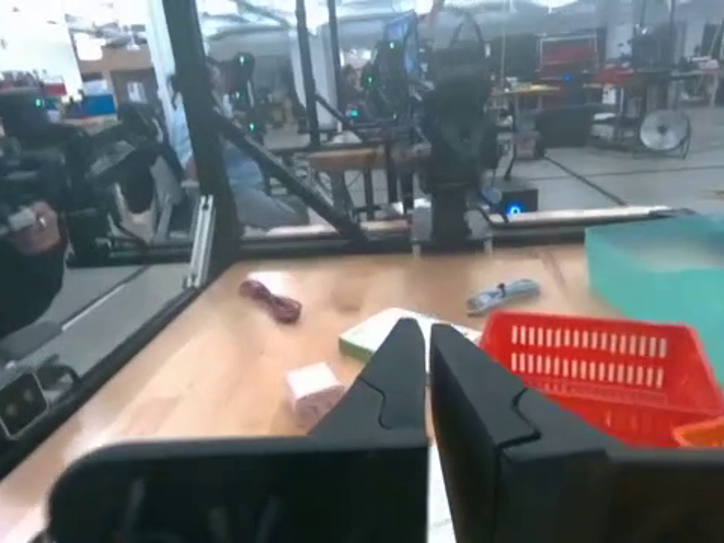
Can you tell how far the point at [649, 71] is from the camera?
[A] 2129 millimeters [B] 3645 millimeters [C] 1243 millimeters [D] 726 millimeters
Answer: [B]
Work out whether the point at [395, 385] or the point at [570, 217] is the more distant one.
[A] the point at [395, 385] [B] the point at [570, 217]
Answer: [B]
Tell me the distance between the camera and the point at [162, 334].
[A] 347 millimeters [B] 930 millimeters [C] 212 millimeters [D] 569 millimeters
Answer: [D]
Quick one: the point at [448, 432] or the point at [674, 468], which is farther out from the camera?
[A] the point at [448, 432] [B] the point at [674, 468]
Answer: [A]
